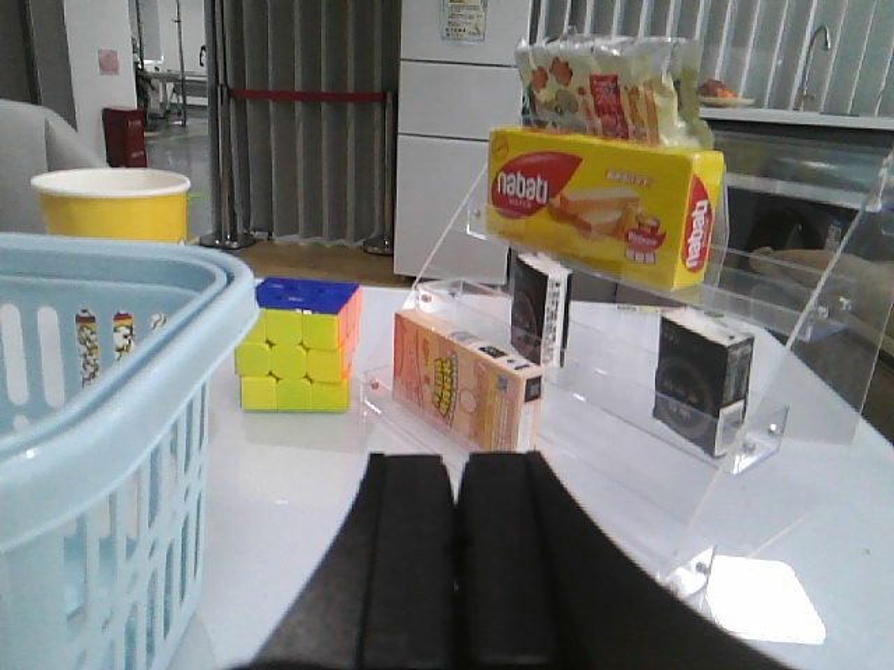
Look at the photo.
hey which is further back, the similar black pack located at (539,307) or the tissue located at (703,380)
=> the similar black pack
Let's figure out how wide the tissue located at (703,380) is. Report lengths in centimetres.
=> 5.3 centimetres
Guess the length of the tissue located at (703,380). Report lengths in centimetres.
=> 7.8 centimetres
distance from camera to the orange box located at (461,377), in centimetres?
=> 52.1 centimetres
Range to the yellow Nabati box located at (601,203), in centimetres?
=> 50.4 centimetres
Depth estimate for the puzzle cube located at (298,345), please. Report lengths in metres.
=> 0.564 metres
